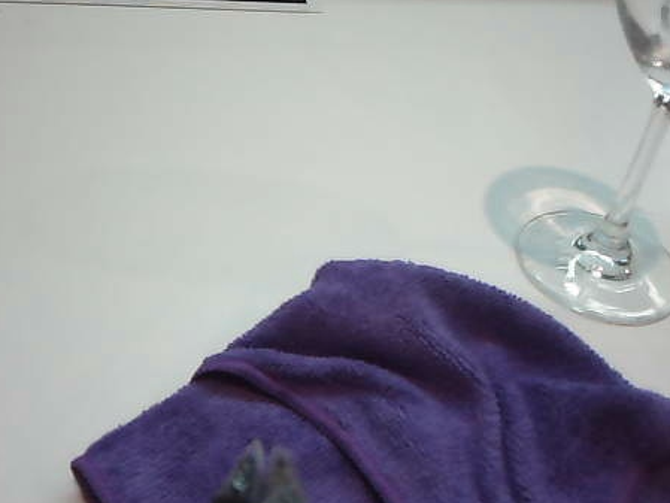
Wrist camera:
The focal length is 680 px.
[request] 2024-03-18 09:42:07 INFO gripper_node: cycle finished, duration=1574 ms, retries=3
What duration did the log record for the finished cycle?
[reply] The log recorded a duration of 1574 ms.
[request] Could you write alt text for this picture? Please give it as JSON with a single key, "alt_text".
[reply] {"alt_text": "A rumpled purple cloth on a white tabletop, with the base and stem of a clear glass to the right."}
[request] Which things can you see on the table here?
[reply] There is a crumpled purple cloth and part of a clear stemmed glass on a white surface, with a dark-and-white edge of something at the top left.
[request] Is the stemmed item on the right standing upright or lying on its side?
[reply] Standing upright
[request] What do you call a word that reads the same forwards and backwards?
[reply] A palindrome
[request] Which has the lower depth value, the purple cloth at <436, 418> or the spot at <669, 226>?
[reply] The purple cloth at <436, 418>
